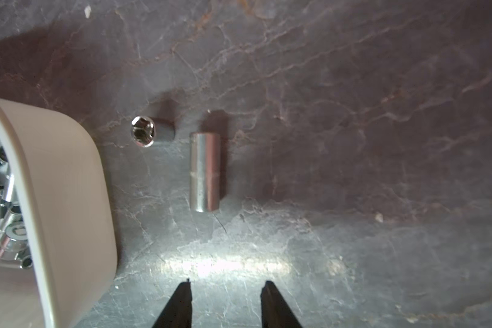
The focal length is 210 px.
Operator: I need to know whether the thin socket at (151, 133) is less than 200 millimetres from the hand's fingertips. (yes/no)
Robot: yes
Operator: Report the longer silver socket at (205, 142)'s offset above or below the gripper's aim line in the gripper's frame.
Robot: up: 52 millimetres
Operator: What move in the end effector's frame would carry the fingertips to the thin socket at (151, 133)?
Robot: left: 44 millimetres, then up: 56 millimetres, then forward: 59 millimetres
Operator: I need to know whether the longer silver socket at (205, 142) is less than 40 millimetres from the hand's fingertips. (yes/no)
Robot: no
